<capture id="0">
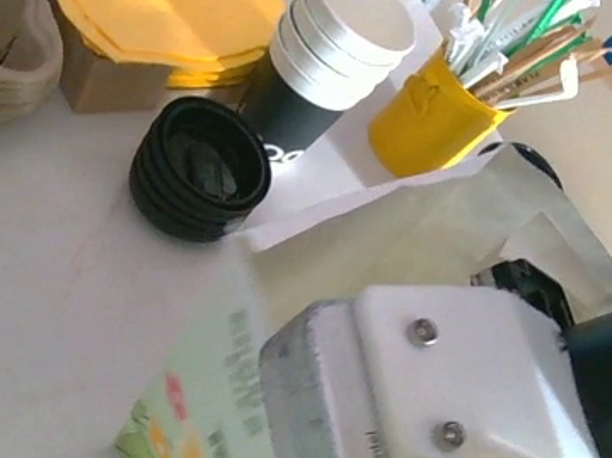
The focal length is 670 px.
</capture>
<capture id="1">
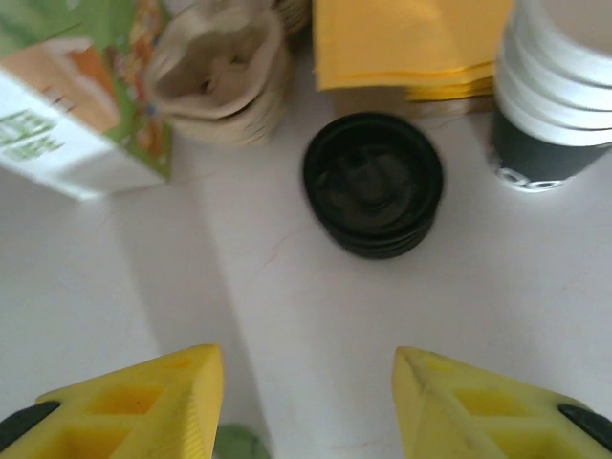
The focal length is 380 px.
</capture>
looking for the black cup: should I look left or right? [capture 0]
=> Left.
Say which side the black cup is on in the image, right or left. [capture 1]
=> Right.
